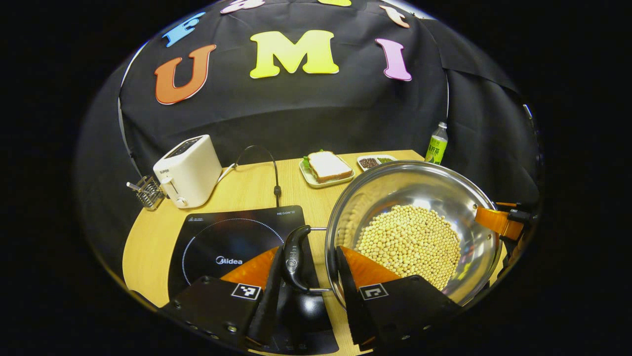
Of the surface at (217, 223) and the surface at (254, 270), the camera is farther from the surface at (217, 223).
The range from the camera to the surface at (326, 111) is 547 mm.
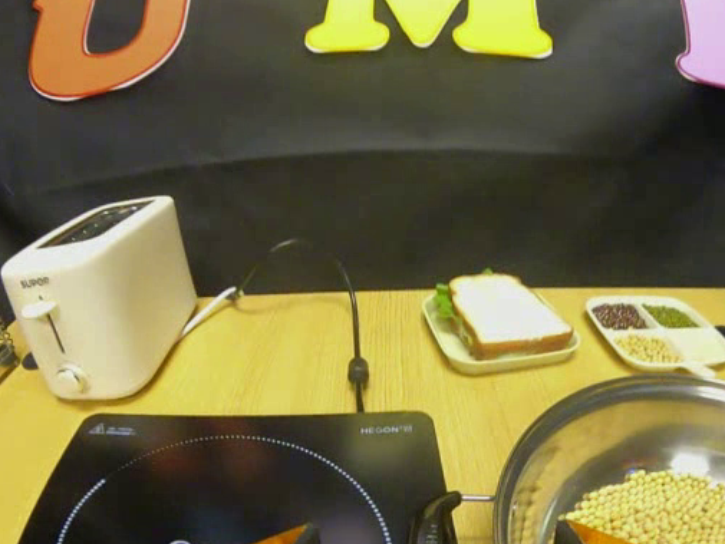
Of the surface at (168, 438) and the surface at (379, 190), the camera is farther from the surface at (379, 190).
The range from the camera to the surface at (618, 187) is 581 mm.
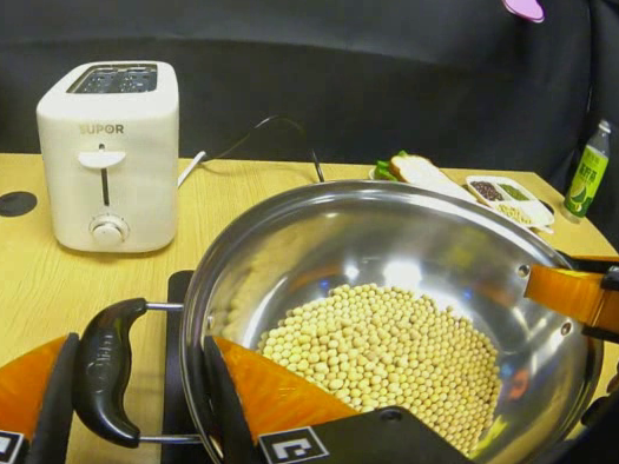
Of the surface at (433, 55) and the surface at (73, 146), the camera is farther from the surface at (433, 55).
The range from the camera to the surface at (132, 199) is 271 mm.
